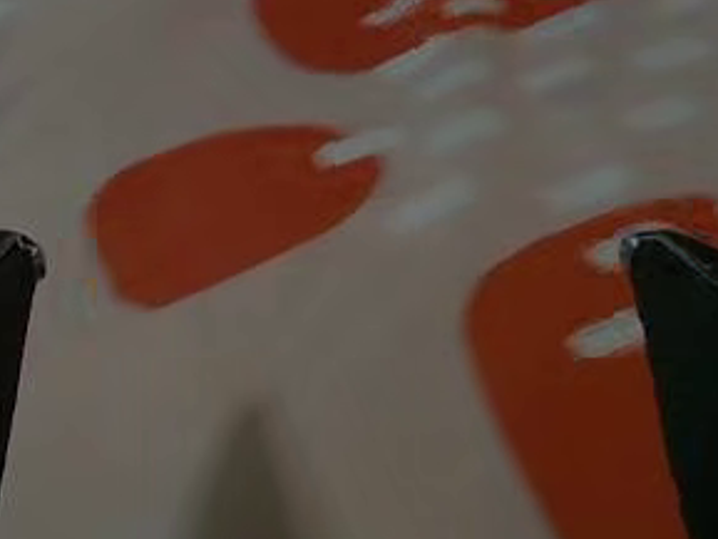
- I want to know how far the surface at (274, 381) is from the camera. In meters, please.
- roughly 0.179 meters
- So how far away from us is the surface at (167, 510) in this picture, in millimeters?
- roughly 167 millimeters
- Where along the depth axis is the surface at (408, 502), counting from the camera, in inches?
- roughly 6.5 inches
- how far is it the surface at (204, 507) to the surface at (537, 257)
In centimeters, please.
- roughly 7.5 centimeters
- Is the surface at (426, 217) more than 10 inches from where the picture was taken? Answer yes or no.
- no
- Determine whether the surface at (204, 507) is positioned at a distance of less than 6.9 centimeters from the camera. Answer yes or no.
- no
